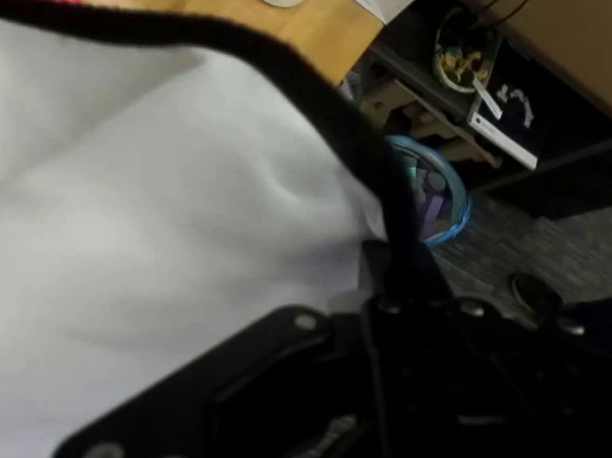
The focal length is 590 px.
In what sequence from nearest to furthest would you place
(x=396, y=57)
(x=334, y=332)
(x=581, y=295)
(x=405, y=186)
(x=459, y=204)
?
(x=334, y=332)
(x=405, y=186)
(x=396, y=57)
(x=459, y=204)
(x=581, y=295)

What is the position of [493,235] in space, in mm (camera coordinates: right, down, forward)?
(622, 21, 1957)

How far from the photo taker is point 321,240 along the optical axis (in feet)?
0.54

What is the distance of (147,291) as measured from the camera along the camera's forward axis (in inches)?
6.86

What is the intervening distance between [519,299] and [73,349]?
1.89m

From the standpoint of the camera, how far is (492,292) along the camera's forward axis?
190.1 centimetres

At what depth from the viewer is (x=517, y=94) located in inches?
58.83

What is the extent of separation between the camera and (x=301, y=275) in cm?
16.9

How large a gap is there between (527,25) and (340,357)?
1279mm

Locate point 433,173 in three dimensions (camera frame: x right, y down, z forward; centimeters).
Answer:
(35.4, -15.6, 163.1)

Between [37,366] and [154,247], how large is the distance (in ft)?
0.17

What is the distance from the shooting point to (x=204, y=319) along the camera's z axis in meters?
0.17

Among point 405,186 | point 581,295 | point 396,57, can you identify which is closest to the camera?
point 405,186

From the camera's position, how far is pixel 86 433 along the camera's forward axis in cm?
8.7

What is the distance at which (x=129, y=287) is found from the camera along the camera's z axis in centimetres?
17.4

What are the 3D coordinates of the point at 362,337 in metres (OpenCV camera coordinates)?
(0.011, 0.022, 0.119)

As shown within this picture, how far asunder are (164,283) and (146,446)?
0.09 metres

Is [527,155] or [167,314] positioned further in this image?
[527,155]

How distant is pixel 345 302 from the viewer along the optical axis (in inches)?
6.19

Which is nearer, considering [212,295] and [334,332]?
[334,332]

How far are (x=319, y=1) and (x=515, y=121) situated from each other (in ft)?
3.30

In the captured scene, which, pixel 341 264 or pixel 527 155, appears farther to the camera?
pixel 527 155
